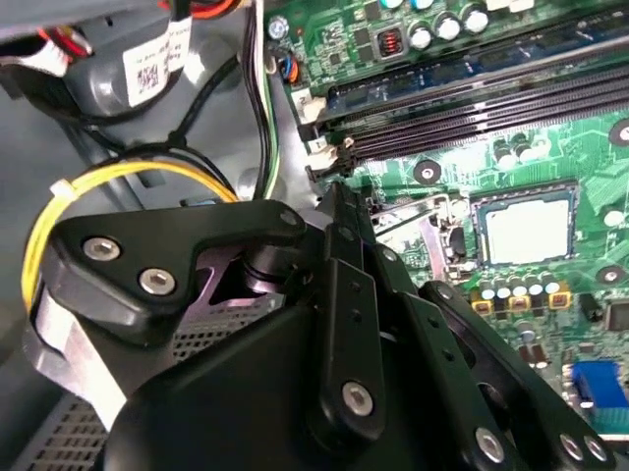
Prompt: Tell me how far into the scene the spot at column 543, row 363 sits, measured from the camera.
A) 21.6 centimeters
B) 7.8 centimeters
C) 13.0 centimeters
D) 35.9 centimeters
Response: A

Prompt: Estimate the real-world distance between the spot at column 112, row 96 and the cpu at column 526, row 229.
A) 51.0 centimeters
B) 20.4 centimeters
C) 32.3 centimeters
Response: B

Prompt: In terms of distance from the camera, does the spot at column 249, row 47 exceed the cpu at column 526, row 229?
A) Yes
B) No
Response: B

Prompt: In this picture, how far from the camera is the spot at column 310, row 360?
A) 4.0 centimeters
B) 7.3 centimeters
Response: B

Prompt: Which of the spot at column 112, row 96 and the spot at column 162, row 239 is at the greater distance from the camera?
A) the spot at column 112, row 96
B) the spot at column 162, row 239
Response: A

